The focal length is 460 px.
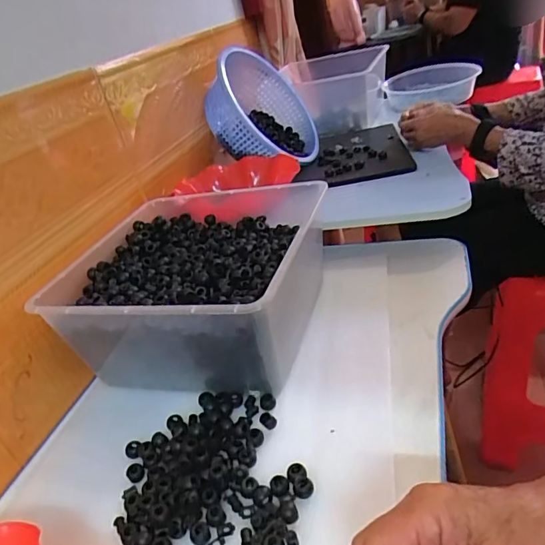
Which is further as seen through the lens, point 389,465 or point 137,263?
point 137,263

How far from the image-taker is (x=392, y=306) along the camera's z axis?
0.608 meters

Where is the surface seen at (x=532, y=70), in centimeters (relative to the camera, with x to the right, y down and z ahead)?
(117.6, -91.1, 209.9)

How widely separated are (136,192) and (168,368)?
1.170ft

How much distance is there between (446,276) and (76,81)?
22.71 inches

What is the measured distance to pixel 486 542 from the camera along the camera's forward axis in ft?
0.808

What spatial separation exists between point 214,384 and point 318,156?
2.014ft

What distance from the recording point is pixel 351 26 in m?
2.102

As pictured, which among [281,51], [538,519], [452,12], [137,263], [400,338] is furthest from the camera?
[452,12]

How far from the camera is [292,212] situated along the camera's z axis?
798 mm

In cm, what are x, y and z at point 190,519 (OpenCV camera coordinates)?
(-7.1, 21.3, 40.1)

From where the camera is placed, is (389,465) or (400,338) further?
(400,338)

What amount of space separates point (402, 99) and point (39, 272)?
105.4cm

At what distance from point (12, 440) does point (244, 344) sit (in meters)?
0.288

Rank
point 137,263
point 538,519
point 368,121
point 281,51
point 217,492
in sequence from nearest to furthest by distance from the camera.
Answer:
point 538,519, point 217,492, point 137,263, point 368,121, point 281,51

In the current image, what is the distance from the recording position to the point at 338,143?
1.066 meters

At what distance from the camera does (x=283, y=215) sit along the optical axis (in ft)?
2.630

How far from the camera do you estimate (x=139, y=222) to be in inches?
27.84

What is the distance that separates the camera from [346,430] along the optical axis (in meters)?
0.455

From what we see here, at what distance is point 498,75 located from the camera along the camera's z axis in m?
2.272

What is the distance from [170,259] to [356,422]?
1.041 feet

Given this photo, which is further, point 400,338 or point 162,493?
point 400,338

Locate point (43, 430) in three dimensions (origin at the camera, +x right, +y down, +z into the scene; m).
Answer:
(-0.272, 0.188, 0.553)
